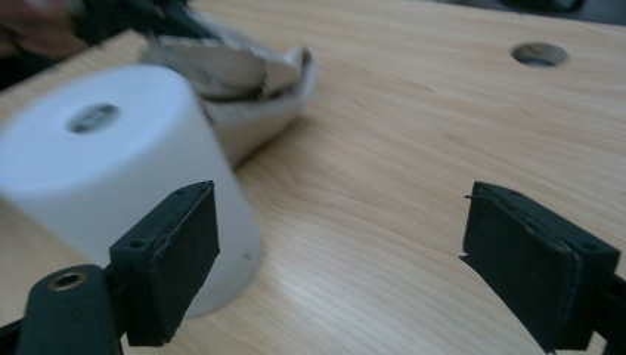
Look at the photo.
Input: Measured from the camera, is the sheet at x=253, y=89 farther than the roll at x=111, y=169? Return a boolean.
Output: true
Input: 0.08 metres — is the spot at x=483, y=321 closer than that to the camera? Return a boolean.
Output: false
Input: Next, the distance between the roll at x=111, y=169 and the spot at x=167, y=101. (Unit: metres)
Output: about 0.036 metres
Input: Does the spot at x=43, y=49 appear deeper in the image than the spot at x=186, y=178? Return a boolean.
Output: true
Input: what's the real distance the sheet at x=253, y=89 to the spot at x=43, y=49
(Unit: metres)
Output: about 0.141 metres
